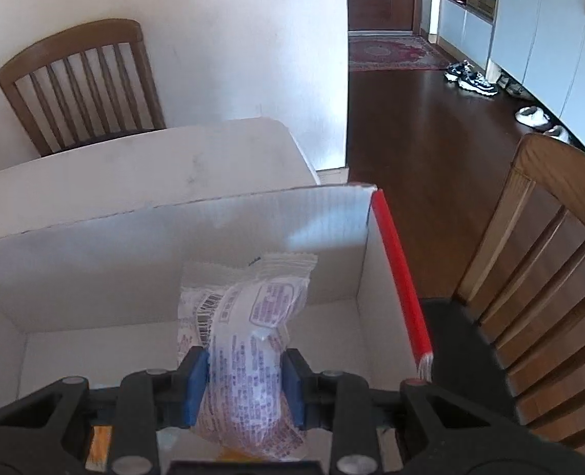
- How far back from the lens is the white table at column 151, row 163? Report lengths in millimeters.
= 399
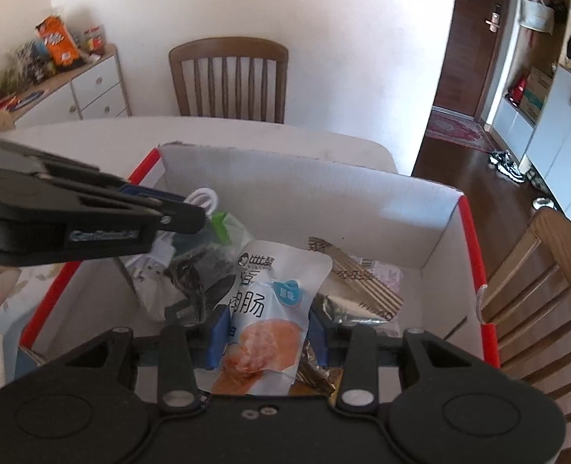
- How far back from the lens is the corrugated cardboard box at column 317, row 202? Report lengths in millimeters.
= 273
